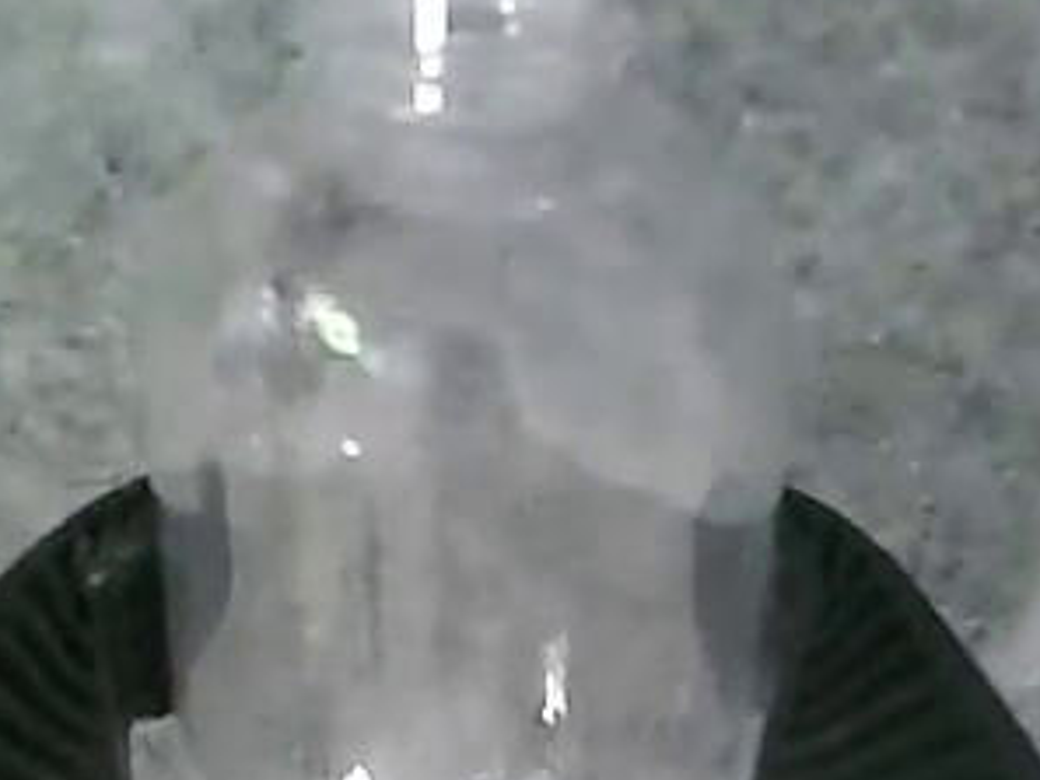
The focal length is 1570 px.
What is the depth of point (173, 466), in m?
0.122
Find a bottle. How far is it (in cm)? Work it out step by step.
Position in the image: (467, 334)
Edge pixels: (152, 459), (782, 459)
Size in the image = 782 - 152 = 630 px
True size ~ 4.9 cm
Distance from the camera = focal length * true size / size in the image = 1570 * 4.9 / 630 = 12.2 cm
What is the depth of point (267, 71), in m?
0.113
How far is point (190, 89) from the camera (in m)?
0.118
